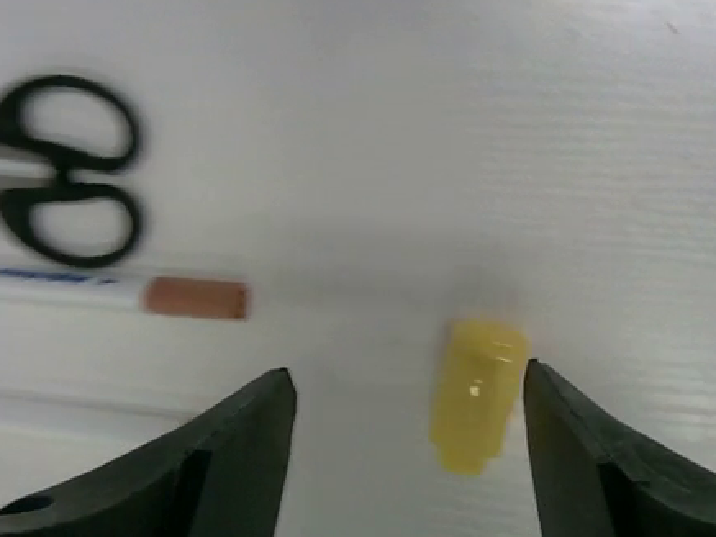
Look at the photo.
### Give me the longest visible dimension of the yellow eraser at [487, 352]. Report lengths in inches. Digits only.
2.0

### Give your best guess for how wide the yellow eraser at [487, 352] is. Report lengths in inches. Digits only.
0.9

